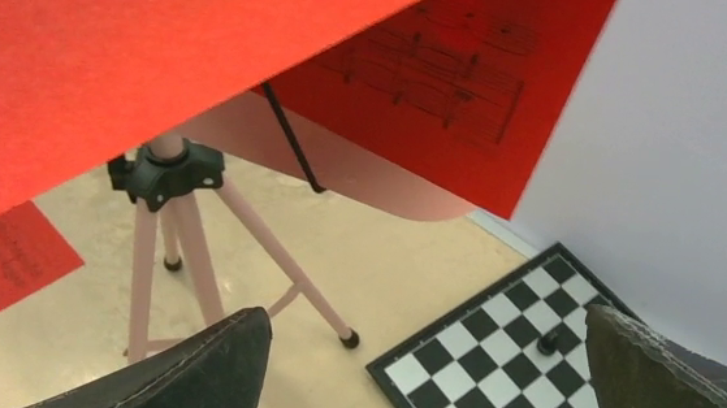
**If you had to point to where the pink leg at (242,203) isn't, would you point left or right of centre?**
right

**Suppose the image is cut down the middle and the two halves trade places. Would the tripod at (177,166) then sit in the left-hand half?**
no

